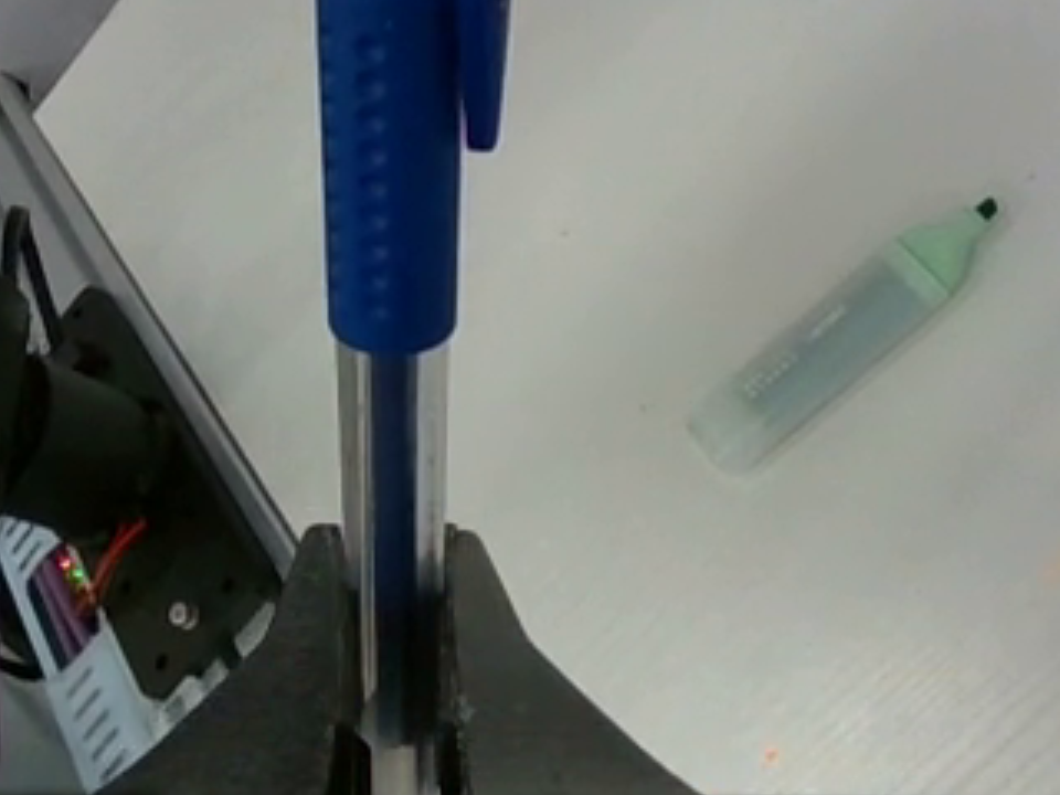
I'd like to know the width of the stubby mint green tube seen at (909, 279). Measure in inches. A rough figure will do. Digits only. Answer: 1
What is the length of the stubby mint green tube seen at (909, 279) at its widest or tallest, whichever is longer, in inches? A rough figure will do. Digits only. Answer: 4
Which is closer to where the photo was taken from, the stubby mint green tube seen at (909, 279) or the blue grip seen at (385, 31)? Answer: blue grip
